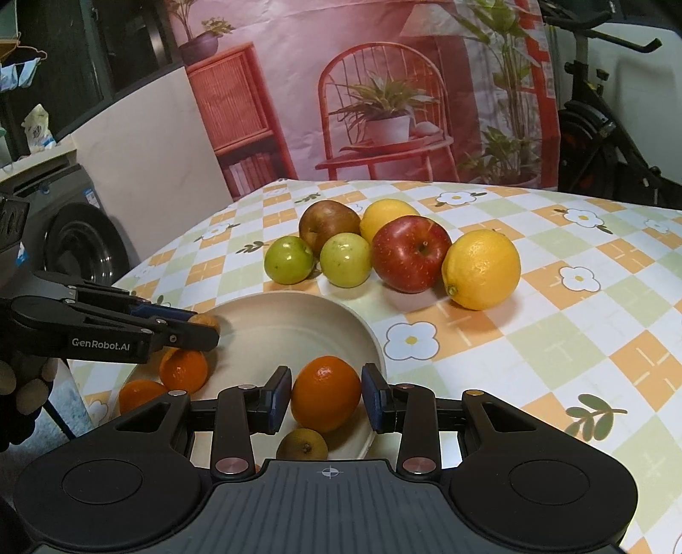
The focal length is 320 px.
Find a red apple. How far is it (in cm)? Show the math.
Position in the image: (410, 247)
Endpoints: (395, 288), (421, 216)
Apparent span = sqrt((421 - 395)**2 + (288 - 216)**2) = 77 px
Real span ~ 6.0 cm
Distance = focal length * real span / apparent span = 320 * 6.0 / 77 = 24.9 cm
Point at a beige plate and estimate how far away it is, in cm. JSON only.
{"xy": [282, 327], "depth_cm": 24.9}
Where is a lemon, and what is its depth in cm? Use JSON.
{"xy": [481, 266], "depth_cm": 19.0}
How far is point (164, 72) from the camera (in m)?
0.895
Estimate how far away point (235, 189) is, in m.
0.906
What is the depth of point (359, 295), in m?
0.275
